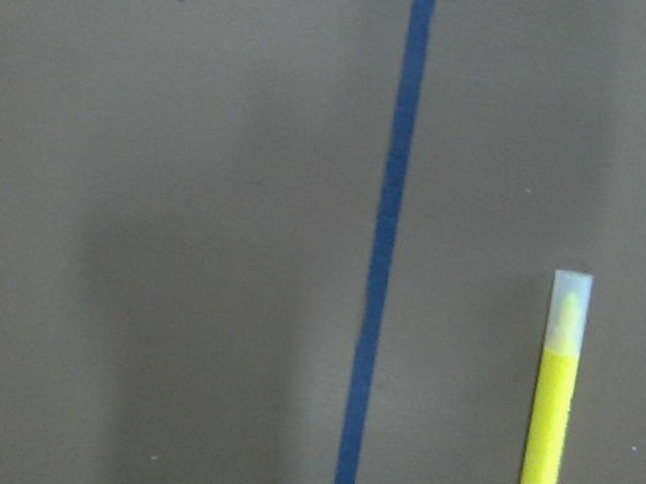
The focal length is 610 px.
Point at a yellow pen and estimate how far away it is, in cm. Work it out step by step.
Position in the image: (572, 288)
Endpoints: (535, 400), (570, 406)
Size in pixels = √((570 − 535)² + (406 − 400)²) = 36 px
Actual size ≈ 1.6 cm
Distance from the camera = focal length × actual size / size in pixels = 610 × 1.6 / 36 = 27.1 cm
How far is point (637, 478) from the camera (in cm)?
28.2
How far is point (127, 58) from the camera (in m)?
0.282
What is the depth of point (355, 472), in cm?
29.2
